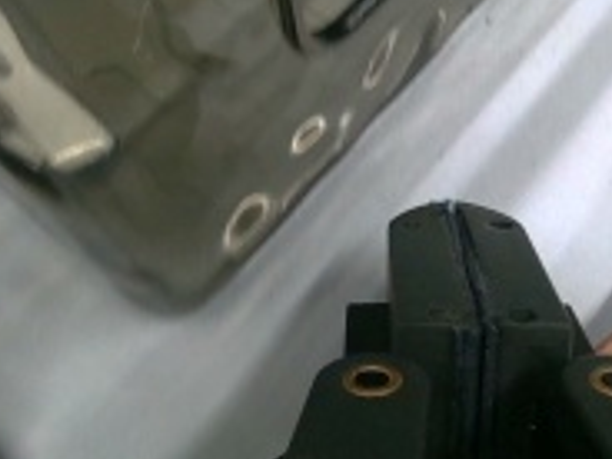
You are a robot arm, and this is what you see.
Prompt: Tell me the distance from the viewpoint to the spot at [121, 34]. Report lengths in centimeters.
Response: 6.7 cm

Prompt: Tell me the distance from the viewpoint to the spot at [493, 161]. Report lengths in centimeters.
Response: 12.2 cm

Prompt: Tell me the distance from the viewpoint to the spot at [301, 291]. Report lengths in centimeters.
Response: 11.6 cm

